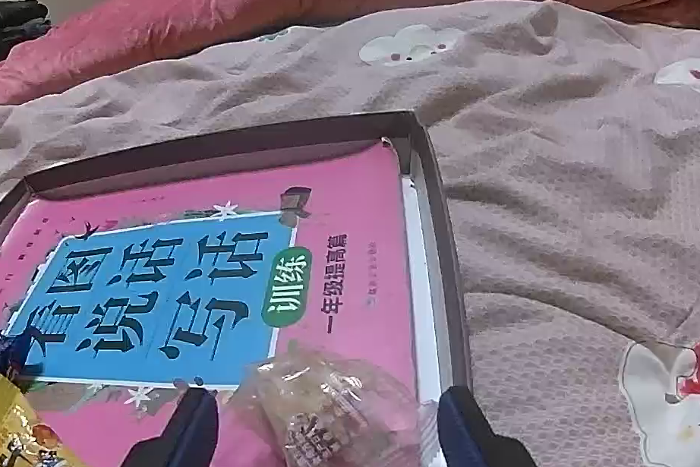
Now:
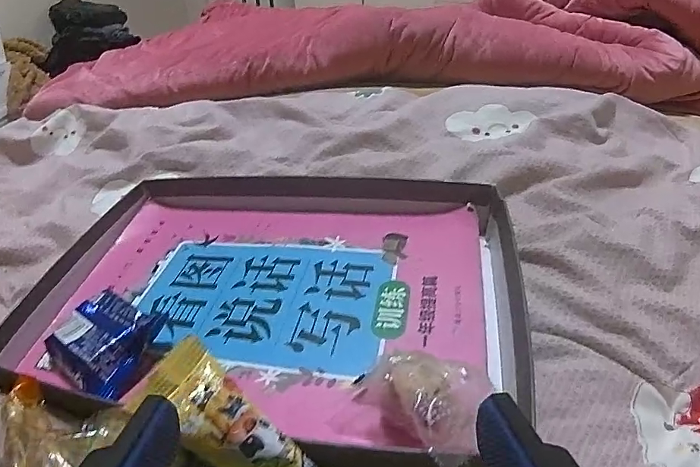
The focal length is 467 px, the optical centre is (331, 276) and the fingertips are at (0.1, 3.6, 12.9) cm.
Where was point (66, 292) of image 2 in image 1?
out of view
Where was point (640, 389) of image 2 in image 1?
[629, 356]
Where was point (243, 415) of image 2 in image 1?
out of view
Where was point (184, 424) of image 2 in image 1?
out of view
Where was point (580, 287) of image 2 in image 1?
[534, 225]
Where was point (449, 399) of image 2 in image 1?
[342, 424]
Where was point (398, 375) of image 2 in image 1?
[268, 394]
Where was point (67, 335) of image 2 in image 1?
out of view
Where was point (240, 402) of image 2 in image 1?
[54, 458]
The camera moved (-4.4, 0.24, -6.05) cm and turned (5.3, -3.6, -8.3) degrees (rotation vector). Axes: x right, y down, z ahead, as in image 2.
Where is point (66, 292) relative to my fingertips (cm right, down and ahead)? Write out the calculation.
Match in image 1: out of view, so can't triangulate
Depth ≈ 30.2 cm
Right of the camera ≈ -19.4 cm
Down from the camera ≈ 1.2 cm
Offset = (right, down, depth) - fingertips = (-19.4, 1.2, 30.2) - (0.1, 3.6, 12.9) = (-19.5, -2.4, 17.3) cm
Between the fingers? no
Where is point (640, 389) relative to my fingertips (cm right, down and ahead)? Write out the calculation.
Match in image 1: (629, 356)
Lens distortion: too large to triangulate
Depth ≈ 20.9 cm
Right of the camera ≈ 16.9 cm
Down from the camera ≈ 6.2 cm
Offset = (right, down, depth) - fingertips = (16.9, 6.2, 20.9) - (0.1, 3.6, 12.9) = (16.8, 2.6, 8.0) cm
Between the fingers? no
